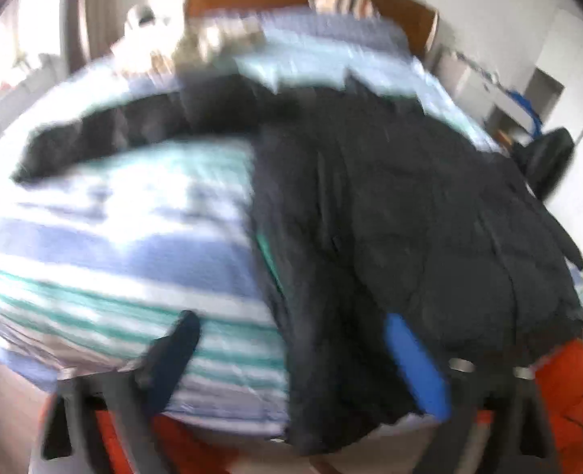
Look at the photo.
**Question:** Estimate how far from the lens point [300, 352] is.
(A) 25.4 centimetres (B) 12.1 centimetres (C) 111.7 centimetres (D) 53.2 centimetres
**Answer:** B

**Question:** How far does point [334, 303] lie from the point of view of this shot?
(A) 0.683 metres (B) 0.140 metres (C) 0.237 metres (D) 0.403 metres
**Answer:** B

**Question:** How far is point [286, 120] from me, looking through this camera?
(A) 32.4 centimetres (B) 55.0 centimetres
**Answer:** A

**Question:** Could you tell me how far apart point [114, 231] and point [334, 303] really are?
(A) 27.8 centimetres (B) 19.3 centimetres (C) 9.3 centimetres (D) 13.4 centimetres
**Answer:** B

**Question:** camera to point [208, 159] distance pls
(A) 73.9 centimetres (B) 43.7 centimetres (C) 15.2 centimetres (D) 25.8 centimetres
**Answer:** D

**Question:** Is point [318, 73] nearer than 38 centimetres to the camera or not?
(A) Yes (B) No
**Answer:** B

